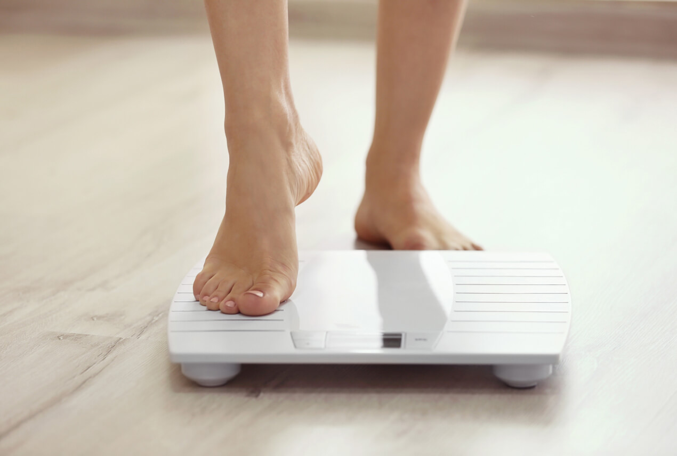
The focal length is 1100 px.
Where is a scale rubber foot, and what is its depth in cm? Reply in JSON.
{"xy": [210, 373], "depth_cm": 87.2}
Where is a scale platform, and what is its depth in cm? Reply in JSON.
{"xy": [390, 315], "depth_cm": 90.2}
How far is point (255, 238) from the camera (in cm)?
94.8
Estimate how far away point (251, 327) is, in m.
0.888
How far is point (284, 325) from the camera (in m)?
0.892
